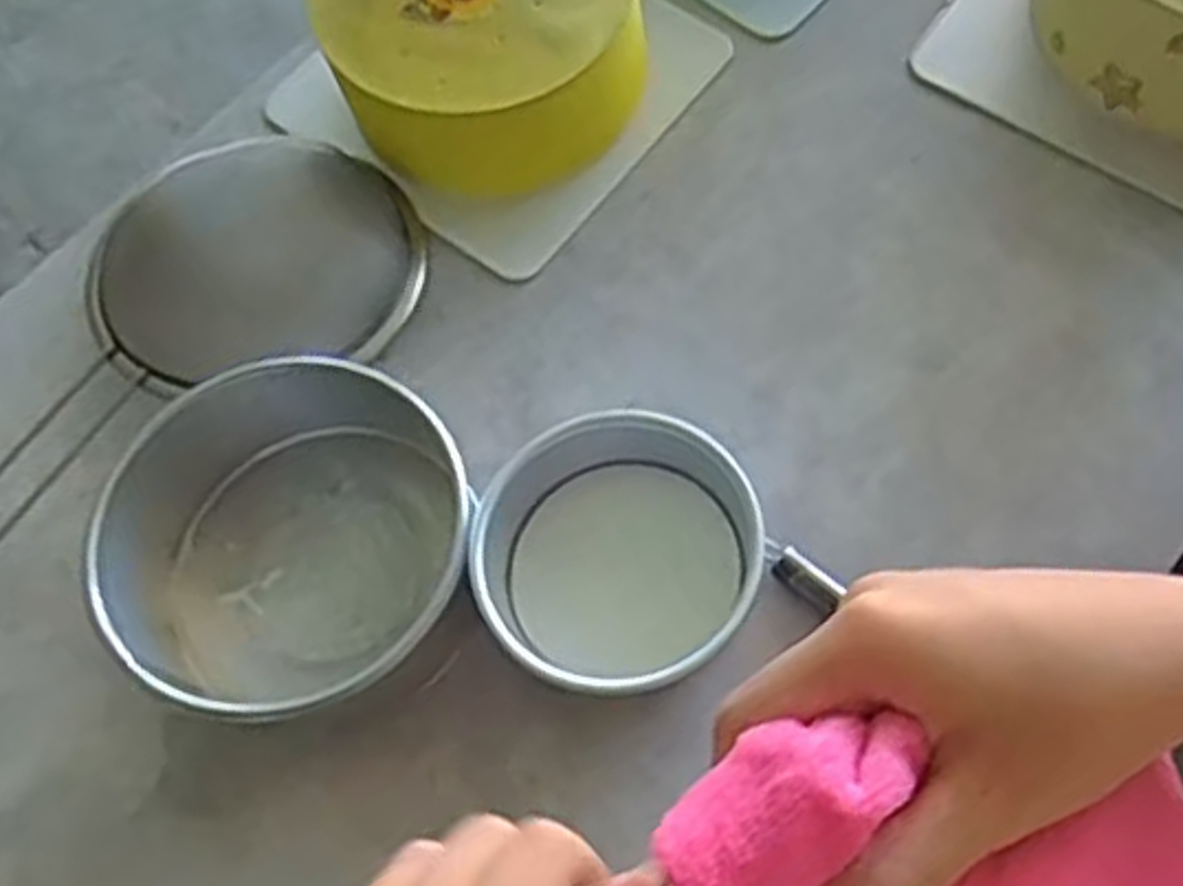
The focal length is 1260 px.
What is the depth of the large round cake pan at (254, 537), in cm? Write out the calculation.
Opposite edges: (85, 537), (468, 537)
Actual size ≈ 18.7 cm
Apparent size = 468 - 85 = 383 px
Depth = focal length · actual size / apparent size = 1260 · 18.7 / 383 = 61.5 cm
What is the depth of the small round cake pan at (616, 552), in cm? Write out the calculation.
Opposite edges: (468, 552), (765, 552)
Actual size ≈ 14.7 cm
Apparent size = 765 - 468 = 297 px
Depth = focal length · actual size / apparent size = 1260 · 14.7 / 297 = 62.4 cm
